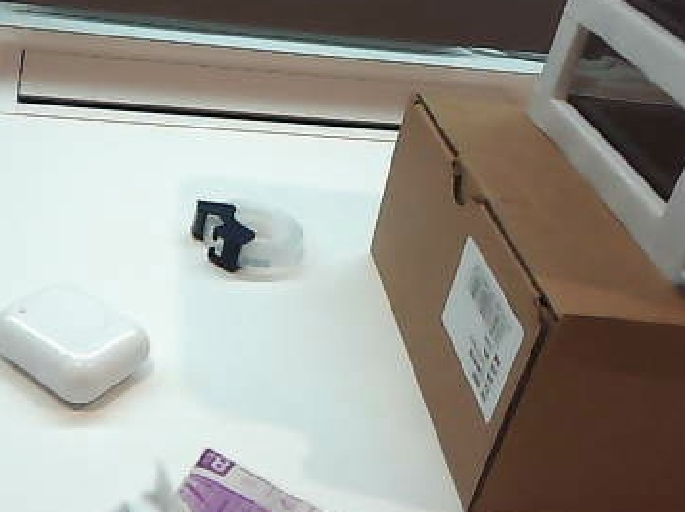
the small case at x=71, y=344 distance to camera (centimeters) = 32.3
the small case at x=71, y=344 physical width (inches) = 2.1
